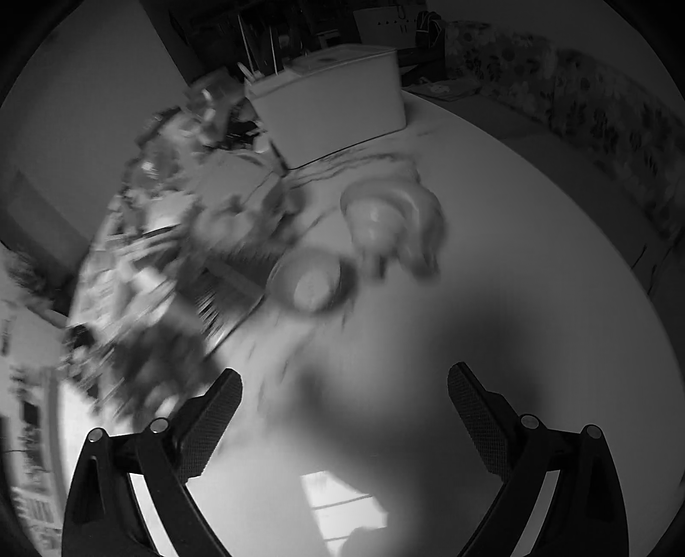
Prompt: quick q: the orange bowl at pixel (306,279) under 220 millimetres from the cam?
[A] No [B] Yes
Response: [B]

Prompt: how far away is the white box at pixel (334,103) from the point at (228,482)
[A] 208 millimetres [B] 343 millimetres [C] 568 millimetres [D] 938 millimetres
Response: [B]

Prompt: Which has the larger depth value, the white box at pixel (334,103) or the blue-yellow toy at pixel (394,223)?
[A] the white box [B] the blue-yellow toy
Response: [A]

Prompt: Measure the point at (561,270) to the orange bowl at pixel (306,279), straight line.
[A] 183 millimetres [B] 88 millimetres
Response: [A]

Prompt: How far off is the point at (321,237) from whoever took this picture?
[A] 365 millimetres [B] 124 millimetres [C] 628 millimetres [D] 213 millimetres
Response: [D]

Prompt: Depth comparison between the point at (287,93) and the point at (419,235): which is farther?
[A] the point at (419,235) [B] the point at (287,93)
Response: [B]

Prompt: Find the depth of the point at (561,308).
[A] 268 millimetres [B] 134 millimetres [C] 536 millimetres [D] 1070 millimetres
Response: [B]

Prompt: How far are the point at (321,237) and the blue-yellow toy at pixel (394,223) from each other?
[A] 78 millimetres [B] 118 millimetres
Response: [A]

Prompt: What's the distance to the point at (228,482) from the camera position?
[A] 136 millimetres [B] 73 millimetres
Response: [A]

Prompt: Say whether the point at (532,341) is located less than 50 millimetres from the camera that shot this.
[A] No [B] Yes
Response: [A]

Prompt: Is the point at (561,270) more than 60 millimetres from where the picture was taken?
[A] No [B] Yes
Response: [B]

